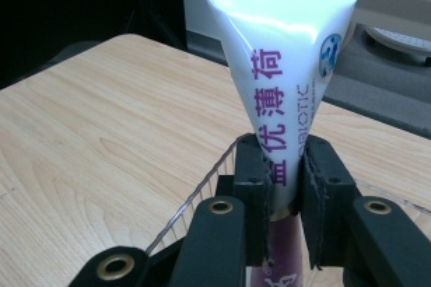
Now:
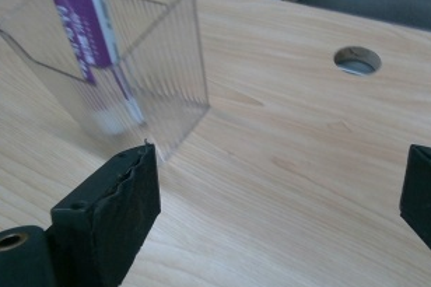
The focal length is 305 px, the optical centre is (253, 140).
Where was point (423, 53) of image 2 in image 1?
out of view
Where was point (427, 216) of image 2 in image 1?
on the gripper
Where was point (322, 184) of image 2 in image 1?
out of view
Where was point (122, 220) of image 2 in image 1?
on the gripper
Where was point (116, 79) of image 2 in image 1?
out of view
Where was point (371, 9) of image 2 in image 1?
[402, 86]
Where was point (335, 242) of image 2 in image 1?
out of view
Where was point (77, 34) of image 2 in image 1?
hidden
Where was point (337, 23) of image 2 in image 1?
out of view
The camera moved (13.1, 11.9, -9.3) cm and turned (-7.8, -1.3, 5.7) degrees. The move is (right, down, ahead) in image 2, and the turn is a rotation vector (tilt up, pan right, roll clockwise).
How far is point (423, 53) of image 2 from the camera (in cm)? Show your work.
Match in image 1: out of view, so can't triangulate
Depth by eye ≈ 32.7 cm
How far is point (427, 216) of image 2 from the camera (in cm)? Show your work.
Match in image 1: it moves with the camera, so can't triangulate
Depth by eye ≈ 8.4 cm
